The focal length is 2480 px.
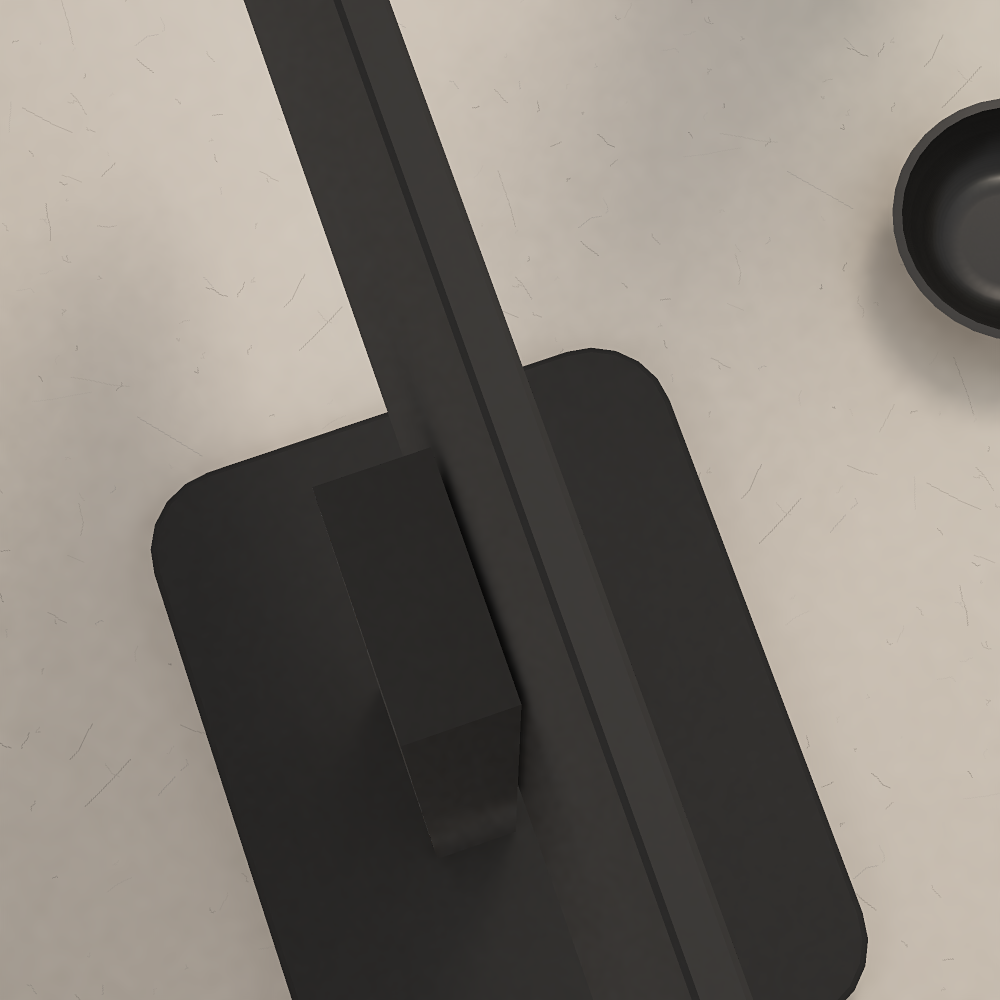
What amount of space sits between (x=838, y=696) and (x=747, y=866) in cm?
6.2

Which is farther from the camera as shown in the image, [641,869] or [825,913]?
[825,913]

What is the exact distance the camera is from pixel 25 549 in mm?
778

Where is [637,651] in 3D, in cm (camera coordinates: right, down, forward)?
(4.2, 4.7, 76.0)

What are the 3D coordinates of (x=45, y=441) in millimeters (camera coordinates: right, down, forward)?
(-144, -19, 786)

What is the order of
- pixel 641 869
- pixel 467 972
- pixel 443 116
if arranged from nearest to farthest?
pixel 641 869 → pixel 467 972 → pixel 443 116

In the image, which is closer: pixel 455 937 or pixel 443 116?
pixel 455 937

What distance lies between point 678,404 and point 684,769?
118 mm

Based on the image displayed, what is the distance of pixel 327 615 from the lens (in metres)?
0.763

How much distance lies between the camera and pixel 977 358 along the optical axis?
79.1 centimetres

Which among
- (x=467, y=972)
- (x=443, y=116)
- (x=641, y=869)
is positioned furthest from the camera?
(x=443, y=116)

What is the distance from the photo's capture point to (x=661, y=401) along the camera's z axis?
2.552ft

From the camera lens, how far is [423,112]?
1.212 ft

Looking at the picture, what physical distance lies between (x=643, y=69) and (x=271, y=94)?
12.2 cm

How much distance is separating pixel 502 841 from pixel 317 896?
0.058 meters

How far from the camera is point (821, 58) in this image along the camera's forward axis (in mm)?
814

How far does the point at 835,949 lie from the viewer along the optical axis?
0.740m

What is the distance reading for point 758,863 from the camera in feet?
2.447

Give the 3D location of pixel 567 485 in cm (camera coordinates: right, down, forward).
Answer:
(2.1, -0.5, 77.2)

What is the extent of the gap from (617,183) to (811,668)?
0.170 metres

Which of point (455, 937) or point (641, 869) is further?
point (455, 937)

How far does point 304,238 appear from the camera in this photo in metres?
0.801

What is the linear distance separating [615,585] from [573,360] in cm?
7.3
